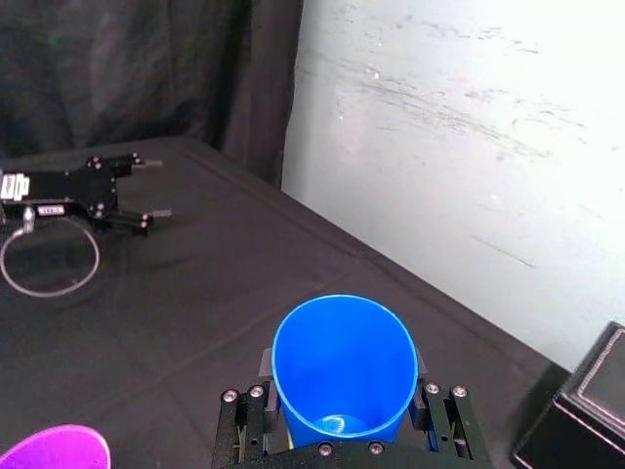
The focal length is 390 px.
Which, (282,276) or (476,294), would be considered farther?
(476,294)

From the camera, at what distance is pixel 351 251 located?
56.1 centimetres

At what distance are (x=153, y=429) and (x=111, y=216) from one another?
20.5 cm

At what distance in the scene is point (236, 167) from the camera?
765 mm

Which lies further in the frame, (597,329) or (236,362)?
(597,329)

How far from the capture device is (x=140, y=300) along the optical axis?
1.426 ft

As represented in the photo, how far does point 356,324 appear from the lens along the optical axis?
17.9 cm

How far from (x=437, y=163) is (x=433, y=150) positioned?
2.6cm

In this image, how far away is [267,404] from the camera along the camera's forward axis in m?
0.151

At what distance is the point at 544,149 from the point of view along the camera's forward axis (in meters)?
0.594

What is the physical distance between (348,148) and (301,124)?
174 mm

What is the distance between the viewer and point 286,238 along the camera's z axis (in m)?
0.571

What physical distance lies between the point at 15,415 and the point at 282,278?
288 millimetres

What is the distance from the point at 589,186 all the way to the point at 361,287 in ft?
1.246

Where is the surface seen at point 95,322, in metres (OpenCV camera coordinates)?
(-0.232, 0.086, 0.401)

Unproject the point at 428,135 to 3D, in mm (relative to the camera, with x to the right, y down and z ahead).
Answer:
(216, -203, 740)

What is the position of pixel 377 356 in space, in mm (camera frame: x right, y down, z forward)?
(28, 54, 179)

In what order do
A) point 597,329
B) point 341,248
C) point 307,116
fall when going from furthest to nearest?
point 307,116, point 597,329, point 341,248

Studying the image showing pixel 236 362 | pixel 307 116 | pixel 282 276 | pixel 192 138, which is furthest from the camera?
pixel 307 116

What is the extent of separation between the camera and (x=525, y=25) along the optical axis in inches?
22.15

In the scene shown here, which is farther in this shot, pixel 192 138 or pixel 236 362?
pixel 192 138

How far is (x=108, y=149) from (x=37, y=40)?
0.678ft

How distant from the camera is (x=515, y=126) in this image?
616 millimetres
